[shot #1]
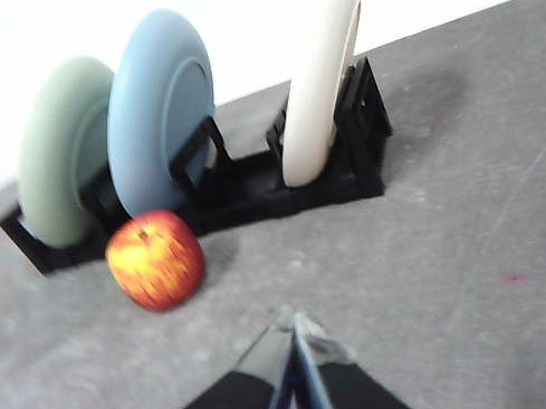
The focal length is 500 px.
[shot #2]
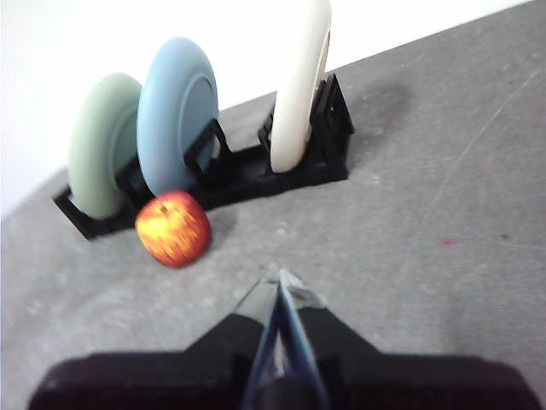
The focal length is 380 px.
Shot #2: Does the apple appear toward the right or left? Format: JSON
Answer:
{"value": "left"}
